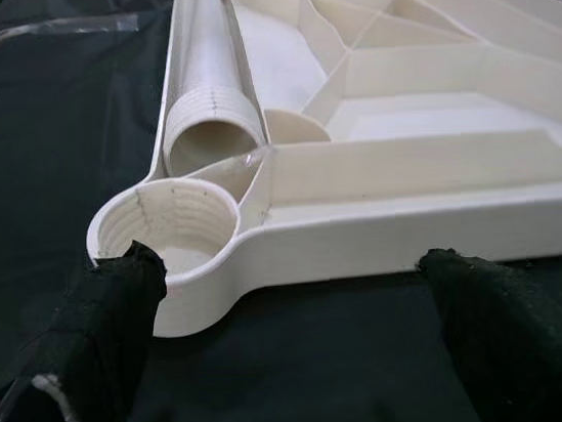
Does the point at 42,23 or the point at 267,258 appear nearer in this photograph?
the point at 267,258

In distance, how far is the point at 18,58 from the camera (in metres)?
0.35

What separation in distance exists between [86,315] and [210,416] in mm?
86

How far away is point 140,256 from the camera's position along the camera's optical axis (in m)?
0.09

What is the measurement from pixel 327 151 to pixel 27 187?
0.16 meters

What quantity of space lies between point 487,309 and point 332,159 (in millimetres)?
133

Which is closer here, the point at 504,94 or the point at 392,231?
the point at 392,231

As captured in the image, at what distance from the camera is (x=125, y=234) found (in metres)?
0.16

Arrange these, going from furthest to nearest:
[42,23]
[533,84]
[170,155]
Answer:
[42,23] → [533,84] → [170,155]

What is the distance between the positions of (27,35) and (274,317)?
0.40m

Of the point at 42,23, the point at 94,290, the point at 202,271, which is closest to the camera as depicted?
the point at 94,290

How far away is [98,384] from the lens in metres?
0.07

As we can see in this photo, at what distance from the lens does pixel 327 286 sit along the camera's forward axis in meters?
0.18

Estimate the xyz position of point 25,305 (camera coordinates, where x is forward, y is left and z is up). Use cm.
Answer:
(16.3, 10.2, -3.8)

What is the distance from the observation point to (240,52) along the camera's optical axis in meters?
0.30

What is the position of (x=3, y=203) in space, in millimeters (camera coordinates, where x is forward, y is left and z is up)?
(209, 143, 4)

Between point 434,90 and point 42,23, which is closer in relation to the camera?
point 434,90

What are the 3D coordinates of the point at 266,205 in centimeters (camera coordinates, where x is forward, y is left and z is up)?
(20.3, 0.7, 0.3)

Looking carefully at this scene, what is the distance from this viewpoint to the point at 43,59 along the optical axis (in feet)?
1.15

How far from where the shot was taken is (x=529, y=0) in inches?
14.39

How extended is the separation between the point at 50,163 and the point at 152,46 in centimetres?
18.7

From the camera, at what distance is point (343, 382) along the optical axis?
0.14 meters

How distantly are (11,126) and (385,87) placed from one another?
253mm
